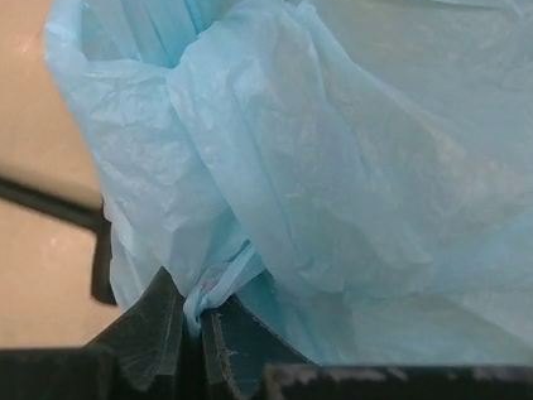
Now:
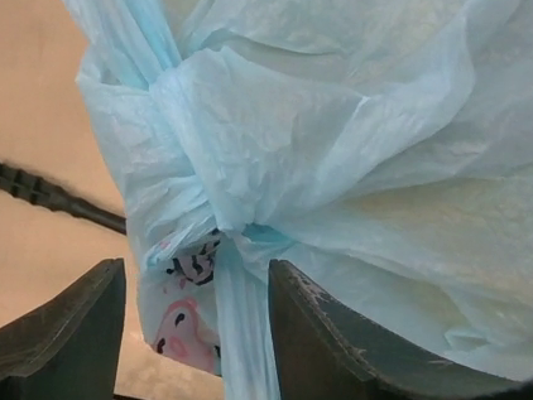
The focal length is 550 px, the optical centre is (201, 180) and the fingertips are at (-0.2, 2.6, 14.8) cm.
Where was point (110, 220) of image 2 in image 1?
[6, 189]
